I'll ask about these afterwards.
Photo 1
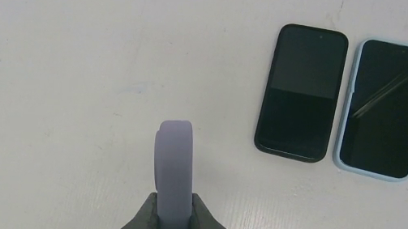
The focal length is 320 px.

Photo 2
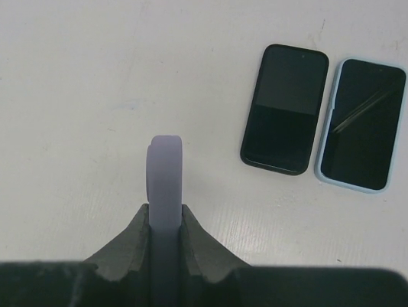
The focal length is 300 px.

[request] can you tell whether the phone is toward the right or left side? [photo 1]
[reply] right
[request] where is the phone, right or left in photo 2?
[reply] right
